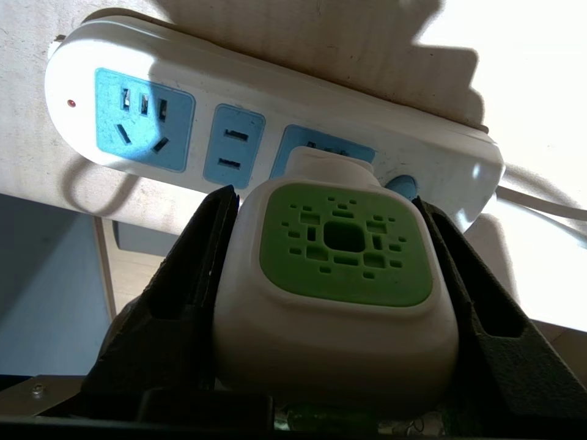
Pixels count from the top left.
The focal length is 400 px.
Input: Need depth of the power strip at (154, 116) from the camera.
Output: Around 15.0 cm
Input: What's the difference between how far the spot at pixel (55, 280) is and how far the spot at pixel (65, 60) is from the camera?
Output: Around 94.0 cm
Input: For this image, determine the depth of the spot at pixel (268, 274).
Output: Around 7.7 cm
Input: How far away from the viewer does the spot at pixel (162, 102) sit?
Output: Around 14.7 cm
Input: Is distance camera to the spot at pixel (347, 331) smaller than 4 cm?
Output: No
